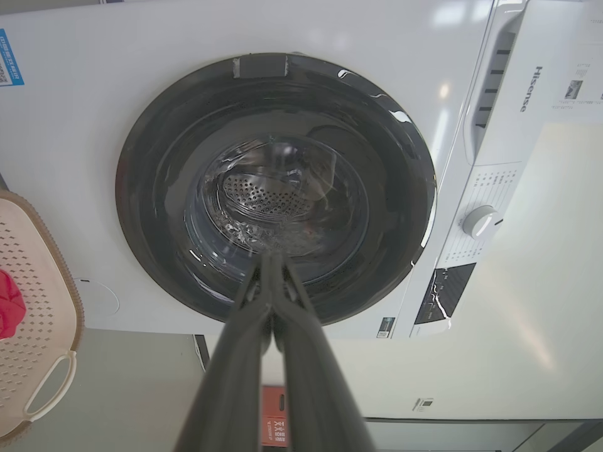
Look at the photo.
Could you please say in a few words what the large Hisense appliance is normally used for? Washing clothes
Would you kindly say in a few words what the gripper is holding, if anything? Nothing, it appears empty
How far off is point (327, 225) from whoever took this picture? around 58.4 cm
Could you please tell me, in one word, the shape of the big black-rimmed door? Round
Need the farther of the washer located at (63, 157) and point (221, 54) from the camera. the washer located at (63, 157)
